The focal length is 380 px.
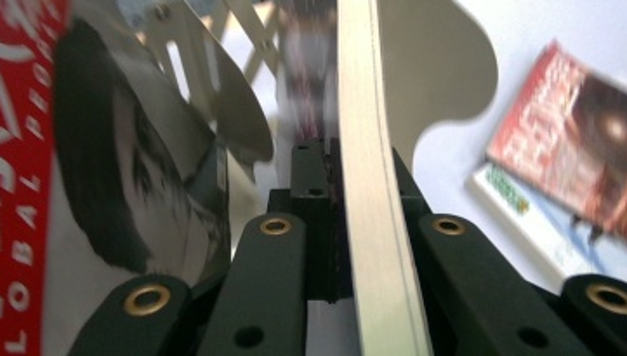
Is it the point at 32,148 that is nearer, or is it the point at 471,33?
the point at 32,148

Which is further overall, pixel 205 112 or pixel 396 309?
pixel 205 112

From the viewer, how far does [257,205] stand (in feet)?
1.10

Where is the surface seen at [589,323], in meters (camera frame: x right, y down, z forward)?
(0.041, 0.022, 0.055)

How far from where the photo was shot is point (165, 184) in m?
0.22

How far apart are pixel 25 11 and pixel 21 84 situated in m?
0.02

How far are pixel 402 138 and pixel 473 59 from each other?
0.11 metres

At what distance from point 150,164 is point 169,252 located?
0.161ft

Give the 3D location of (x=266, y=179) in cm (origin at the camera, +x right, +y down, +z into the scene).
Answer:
(-4.3, 0.2, 34.7)

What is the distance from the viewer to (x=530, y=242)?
33.0cm

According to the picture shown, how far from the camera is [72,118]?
0.422 ft

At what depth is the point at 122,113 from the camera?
18.0cm

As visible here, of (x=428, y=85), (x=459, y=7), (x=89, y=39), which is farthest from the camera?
(x=428, y=85)

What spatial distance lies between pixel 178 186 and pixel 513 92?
38.0 centimetres

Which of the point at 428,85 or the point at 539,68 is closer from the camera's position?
the point at 428,85

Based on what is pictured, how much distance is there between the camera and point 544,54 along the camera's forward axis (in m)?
0.42

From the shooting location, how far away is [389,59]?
298mm

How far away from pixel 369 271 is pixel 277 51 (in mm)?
266

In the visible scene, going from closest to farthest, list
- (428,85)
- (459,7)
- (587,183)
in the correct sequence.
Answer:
(459,7) < (428,85) < (587,183)

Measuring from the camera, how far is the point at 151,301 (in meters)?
0.06

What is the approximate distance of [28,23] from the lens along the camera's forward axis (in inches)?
4.32

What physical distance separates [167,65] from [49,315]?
0.654ft

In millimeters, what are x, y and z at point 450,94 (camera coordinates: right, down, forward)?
(95, -58, 258)
